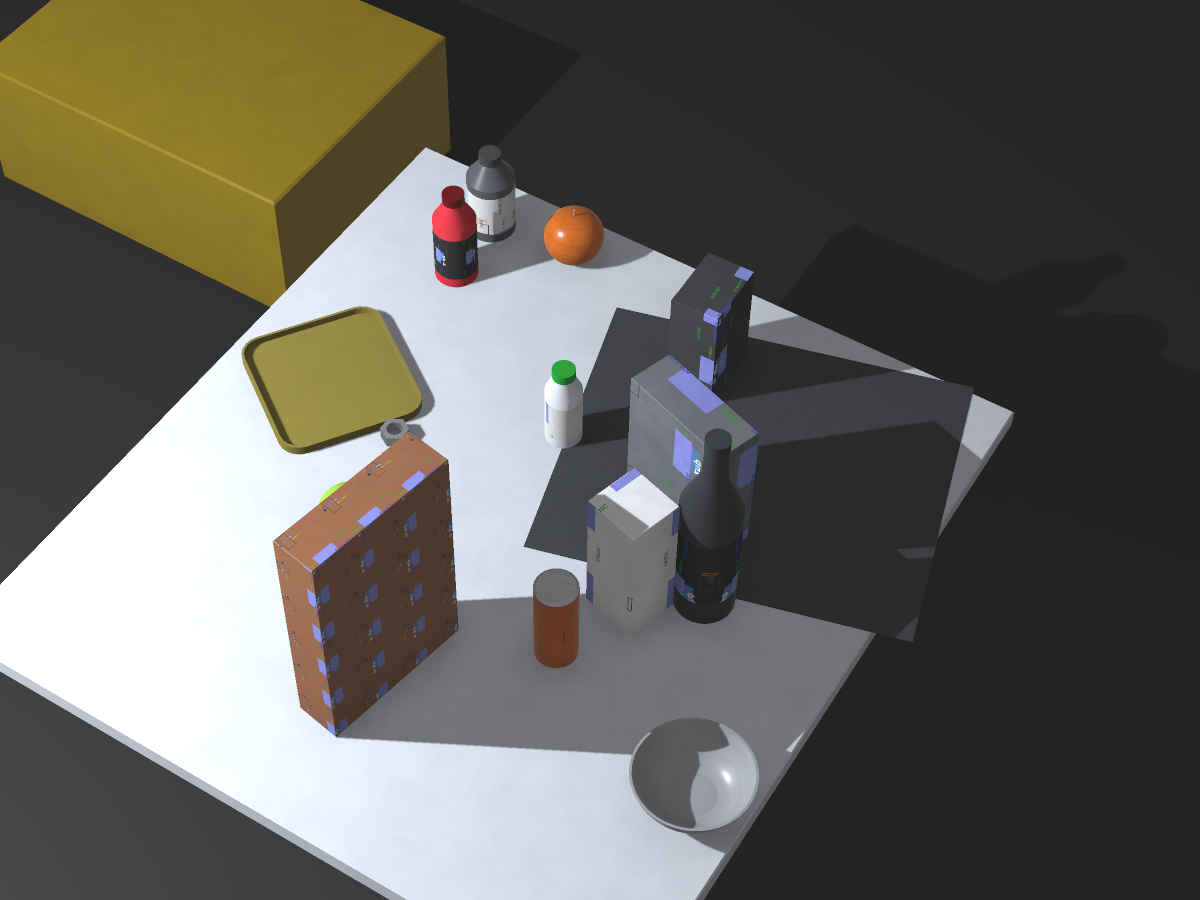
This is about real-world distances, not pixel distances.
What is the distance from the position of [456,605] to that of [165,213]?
1419mm

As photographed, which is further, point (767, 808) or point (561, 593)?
point (767, 808)

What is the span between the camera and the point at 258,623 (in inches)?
102.24

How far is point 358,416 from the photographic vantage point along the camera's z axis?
2796 mm

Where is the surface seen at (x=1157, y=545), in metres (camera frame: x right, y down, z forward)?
(0.879, 0.151, 3.456)

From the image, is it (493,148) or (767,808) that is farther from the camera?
(767,808)

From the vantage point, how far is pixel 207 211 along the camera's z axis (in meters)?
3.640

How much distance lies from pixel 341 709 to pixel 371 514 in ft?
0.951

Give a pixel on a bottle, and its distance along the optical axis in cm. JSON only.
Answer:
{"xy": [563, 406], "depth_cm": 270.8}

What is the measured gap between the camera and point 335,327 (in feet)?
9.484

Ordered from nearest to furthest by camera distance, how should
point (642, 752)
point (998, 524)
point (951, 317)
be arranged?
point (642, 752), point (998, 524), point (951, 317)

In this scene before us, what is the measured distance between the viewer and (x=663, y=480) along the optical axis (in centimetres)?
265.1

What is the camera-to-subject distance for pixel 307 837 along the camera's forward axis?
2419 mm

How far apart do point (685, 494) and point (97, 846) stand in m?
1.136

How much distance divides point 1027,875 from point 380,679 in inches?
42.75

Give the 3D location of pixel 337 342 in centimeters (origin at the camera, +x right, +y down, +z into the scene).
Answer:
(-34.4, -14.1, 287.4)

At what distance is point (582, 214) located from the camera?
115.35 inches

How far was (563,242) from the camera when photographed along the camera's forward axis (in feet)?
9.580
